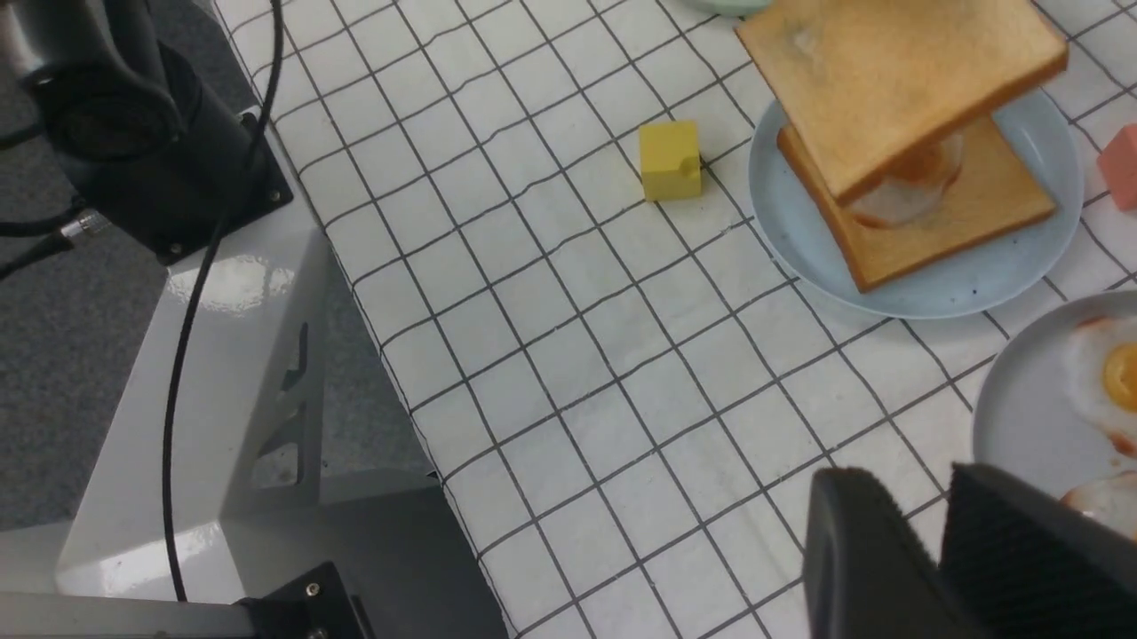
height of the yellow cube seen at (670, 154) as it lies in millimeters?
34

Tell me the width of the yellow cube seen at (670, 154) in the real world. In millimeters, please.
35

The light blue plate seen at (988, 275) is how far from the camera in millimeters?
464

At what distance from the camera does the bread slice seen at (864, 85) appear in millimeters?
401

